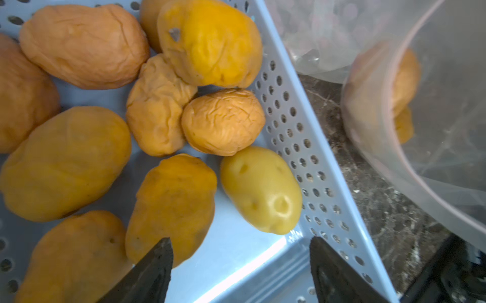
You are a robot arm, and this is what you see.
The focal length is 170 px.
Seen in this image, does the gripper lie left or right of the yellow-green potato at x=260, y=186?
Left
So in this frame, is the gripper off to the left or the right of the wrinkled orange potato at x=223, y=117?
Right
With respect to the image's vertical axis, is the wrinkled orange potato at x=223, y=117 displaced down or up from the yellow-green potato at x=260, y=186?
Up
